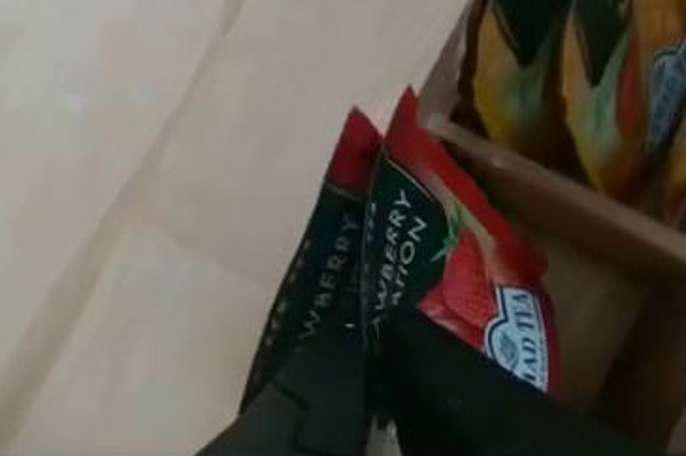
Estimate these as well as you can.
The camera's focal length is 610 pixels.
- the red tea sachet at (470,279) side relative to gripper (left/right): right
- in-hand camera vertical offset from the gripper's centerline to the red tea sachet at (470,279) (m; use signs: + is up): 0.007
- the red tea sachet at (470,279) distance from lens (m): 0.110
